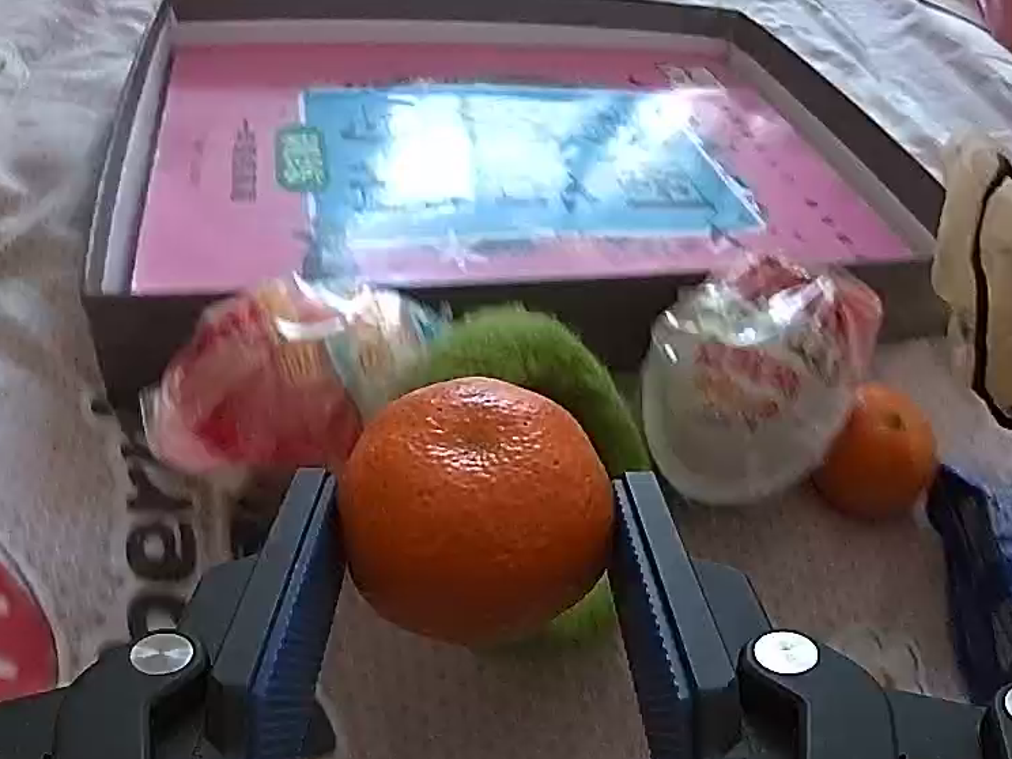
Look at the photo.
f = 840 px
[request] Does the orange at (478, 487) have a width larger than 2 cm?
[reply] yes
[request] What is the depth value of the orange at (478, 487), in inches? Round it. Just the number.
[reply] 4
